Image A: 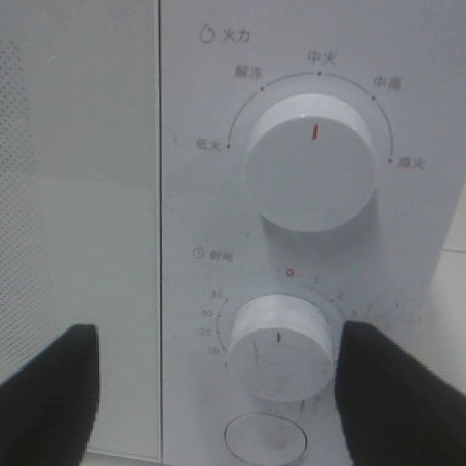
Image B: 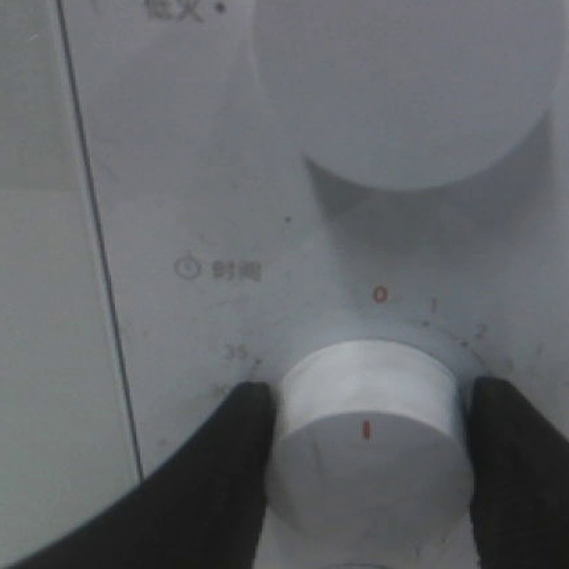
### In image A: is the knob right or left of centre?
Right

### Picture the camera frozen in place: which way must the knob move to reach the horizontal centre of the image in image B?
Left

